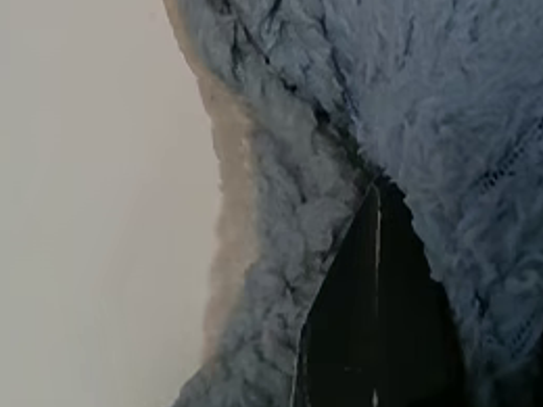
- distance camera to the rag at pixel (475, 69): 8.4 cm.
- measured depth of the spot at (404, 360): 8.2 cm.
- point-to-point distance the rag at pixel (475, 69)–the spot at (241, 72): 4.0 cm.
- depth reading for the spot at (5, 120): 14.5 cm.
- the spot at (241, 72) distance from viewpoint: 11.5 cm.
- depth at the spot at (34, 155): 14.4 cm.
